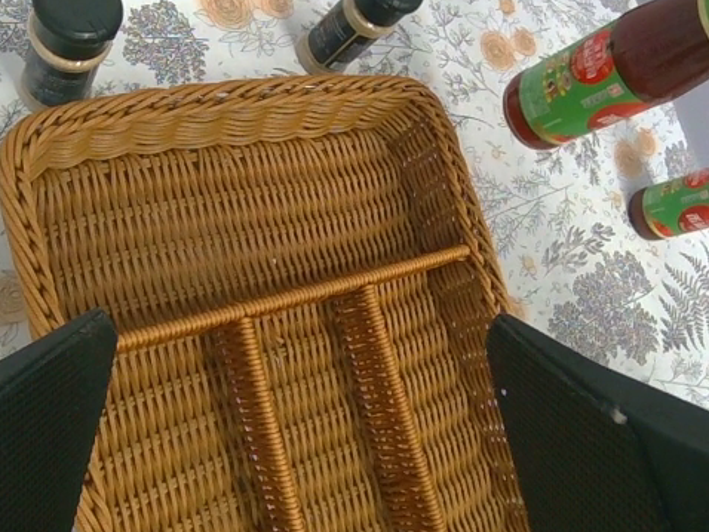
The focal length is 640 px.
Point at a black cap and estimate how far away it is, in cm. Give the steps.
Position in the image: (79, 9)
Edges: (33, 11), (122, 11)
Size in the image = 122 - 33 = 89 px
Physical size ≈ 4.0 cm
Depth = focal length · physical size / size in the image = 640 · 4.0 / 89 = 28.8 cm
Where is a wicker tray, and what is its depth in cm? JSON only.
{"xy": [245, 212], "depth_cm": 41.7}
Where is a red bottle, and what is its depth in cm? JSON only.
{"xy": [699, 28], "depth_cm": 30.3}
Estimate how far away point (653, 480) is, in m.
0.08
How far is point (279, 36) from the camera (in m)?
0.47
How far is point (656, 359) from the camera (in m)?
0.59
